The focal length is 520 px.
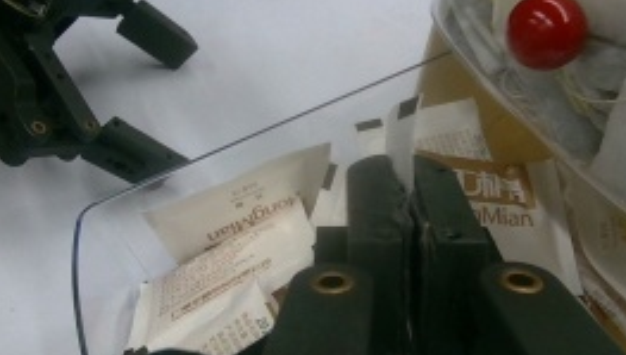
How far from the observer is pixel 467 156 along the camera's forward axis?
0.603ft

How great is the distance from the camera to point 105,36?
32.5 centimetres

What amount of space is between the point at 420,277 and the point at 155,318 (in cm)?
12.1

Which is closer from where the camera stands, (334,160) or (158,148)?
(334,160)

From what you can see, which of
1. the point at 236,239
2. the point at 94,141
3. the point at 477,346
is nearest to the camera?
the point at 477,346

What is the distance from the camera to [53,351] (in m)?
0.20

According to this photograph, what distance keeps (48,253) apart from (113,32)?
0.16 metres

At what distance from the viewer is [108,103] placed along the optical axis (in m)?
0.29

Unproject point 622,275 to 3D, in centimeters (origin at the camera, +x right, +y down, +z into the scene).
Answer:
(9.9, 3.1, 16.0)

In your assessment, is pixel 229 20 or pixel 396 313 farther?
pixel 229 20

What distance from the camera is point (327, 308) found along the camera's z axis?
6.6 cm

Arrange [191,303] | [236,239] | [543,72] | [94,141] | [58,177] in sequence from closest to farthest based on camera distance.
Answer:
[543,72], [191,303], [236,239], [94,141], [58,177]

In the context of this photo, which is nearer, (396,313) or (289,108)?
(396,313)

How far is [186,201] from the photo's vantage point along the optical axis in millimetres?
179

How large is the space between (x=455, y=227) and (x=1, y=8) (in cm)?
19.9

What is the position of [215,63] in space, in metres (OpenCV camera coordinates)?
(-0.059, -0.070, 0.317)

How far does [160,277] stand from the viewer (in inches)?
7.72

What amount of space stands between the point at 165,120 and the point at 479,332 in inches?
9.42

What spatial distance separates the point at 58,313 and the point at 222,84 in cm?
15.2

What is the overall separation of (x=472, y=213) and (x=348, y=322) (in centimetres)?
3.1

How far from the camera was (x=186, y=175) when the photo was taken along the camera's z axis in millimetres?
253

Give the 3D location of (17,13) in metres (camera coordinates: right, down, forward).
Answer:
(-0.114, -0.064, 0.205)

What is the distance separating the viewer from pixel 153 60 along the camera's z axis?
31.3 centimetres
